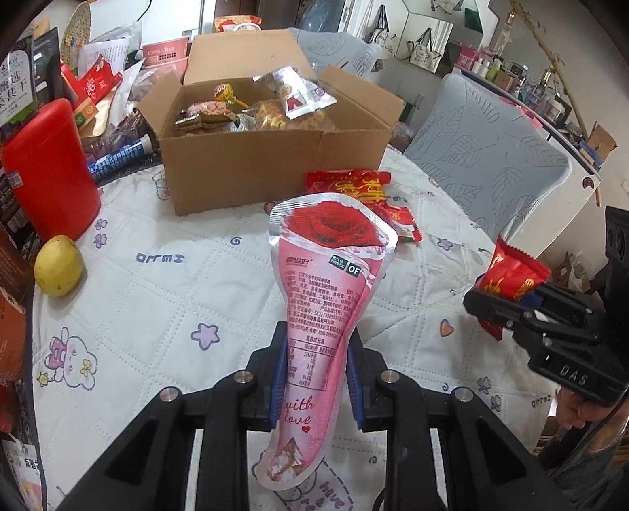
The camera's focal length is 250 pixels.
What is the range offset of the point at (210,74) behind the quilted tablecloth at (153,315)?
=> About 141 mm further away.
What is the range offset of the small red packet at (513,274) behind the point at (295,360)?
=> About 28 mm further away.
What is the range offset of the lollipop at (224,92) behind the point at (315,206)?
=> About 112 mm further away.
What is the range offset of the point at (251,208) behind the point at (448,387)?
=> About 83 mm further away.
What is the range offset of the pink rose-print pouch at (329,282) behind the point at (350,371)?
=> About 24 mm further away.
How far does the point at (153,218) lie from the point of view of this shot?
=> The point at (153,218) sits about 217 mm away.
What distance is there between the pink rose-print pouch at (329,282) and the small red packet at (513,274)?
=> 124 mm or so.
